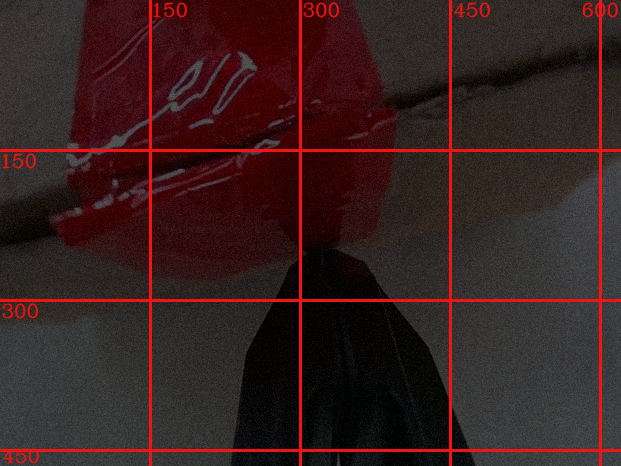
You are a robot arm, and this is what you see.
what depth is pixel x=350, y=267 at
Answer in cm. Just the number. 7.7
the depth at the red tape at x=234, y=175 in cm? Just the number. 5.6
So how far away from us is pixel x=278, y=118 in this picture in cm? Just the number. 5.4
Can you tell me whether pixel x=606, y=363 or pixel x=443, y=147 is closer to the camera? pixel x=443, y=147
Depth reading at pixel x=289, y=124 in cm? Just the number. 5.3
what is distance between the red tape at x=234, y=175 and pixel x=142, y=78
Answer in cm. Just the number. 2.3
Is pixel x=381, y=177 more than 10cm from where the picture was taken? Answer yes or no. No.
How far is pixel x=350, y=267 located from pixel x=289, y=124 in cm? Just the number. 3.4
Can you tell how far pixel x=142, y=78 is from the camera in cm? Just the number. 6.1
